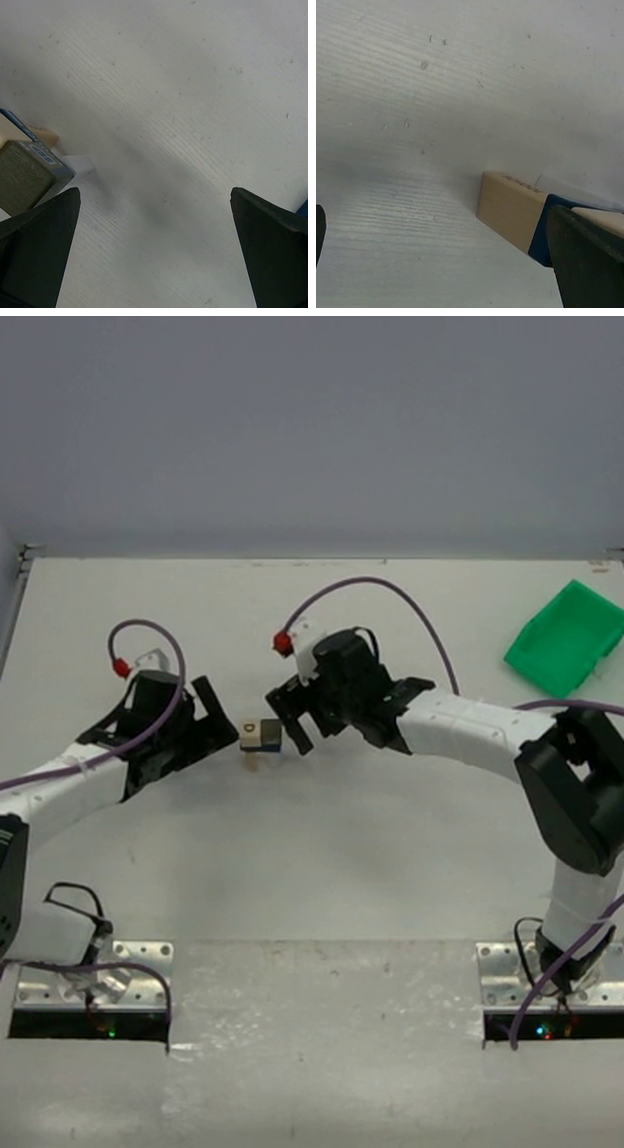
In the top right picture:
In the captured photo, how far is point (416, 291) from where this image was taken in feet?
0.730

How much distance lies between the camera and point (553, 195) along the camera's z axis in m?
0.173

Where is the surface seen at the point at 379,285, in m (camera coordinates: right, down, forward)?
(-0.054, 0.077, 0.211)

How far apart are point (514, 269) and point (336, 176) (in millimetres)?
137

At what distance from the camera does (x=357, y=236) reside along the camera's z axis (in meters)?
0.200

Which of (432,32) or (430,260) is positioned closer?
(432,32)

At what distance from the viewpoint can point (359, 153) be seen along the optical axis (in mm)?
192

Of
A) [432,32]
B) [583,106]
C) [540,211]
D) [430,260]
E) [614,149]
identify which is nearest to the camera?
[540,211]

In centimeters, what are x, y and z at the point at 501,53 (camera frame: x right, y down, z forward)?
(1.8, -5.8, 21.7)

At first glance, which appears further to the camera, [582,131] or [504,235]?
[582,131]

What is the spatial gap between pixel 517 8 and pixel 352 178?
5.25 inches

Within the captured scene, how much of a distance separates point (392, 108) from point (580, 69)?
127 millimetres

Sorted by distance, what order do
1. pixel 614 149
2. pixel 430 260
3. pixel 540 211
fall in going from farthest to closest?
pixel 614 149 → pixel 430 260 → pixel 540 211

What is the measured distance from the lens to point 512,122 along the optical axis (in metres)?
0.229

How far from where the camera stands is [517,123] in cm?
23.0

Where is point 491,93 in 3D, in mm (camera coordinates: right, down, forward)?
(12, -35, 219)

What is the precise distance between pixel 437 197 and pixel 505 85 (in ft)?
0.253

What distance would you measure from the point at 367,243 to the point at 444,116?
0.274 feet

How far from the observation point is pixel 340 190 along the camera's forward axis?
192 millimetres

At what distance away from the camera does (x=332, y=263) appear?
7.73 inches

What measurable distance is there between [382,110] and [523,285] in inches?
6.21

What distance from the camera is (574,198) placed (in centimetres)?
26.4

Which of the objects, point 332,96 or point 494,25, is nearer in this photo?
point 332,96
